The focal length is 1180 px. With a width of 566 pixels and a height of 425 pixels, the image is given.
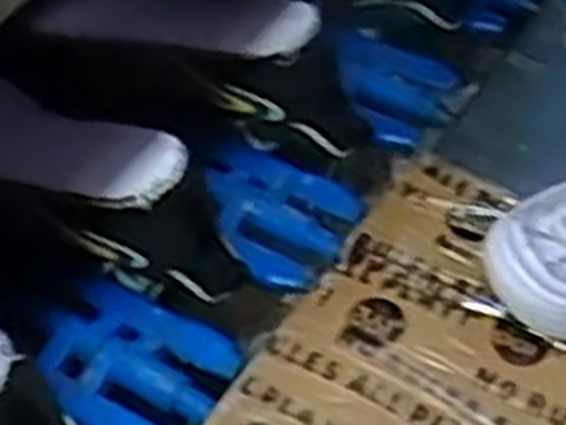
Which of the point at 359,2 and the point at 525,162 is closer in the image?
the point at 525,162

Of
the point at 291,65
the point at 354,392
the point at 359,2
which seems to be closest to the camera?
the point at 354,392

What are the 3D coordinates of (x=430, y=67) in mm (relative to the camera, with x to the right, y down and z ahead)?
(110, -108, 867)

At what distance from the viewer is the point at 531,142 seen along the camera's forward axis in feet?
2.552

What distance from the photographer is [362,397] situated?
2.142 feet

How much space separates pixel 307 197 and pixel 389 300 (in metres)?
0.123

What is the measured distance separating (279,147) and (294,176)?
2.6 cm

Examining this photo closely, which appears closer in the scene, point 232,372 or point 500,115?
point 232,372

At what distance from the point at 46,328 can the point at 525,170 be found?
0.321m

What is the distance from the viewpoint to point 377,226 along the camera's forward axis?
2.402ft

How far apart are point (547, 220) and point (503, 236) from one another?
52 mm

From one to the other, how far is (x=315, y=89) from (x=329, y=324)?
155 mm

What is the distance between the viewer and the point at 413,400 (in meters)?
0.653

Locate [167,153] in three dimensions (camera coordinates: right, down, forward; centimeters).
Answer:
(-6.6, -3.4, 68.1)

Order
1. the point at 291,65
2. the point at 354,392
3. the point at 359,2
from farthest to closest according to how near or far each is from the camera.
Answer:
the point at 359,2
the point at 291,65
the point at 354,392

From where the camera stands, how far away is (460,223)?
28.91 inches

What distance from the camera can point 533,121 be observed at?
0.788m

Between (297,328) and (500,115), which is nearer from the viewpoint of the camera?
(297,328)

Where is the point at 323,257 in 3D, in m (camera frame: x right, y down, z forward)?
(0.026, 0.029, 0.768)

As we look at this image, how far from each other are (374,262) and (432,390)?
0.309 feet

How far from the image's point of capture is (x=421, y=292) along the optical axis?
0.700m

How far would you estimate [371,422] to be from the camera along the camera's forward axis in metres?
0.645

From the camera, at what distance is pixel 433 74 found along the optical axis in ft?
2.829
